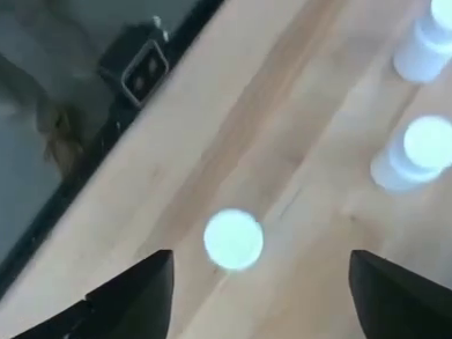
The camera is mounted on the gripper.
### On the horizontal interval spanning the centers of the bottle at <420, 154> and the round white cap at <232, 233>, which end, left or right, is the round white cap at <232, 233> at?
Left.

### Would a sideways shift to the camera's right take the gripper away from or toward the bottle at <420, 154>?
Toward.

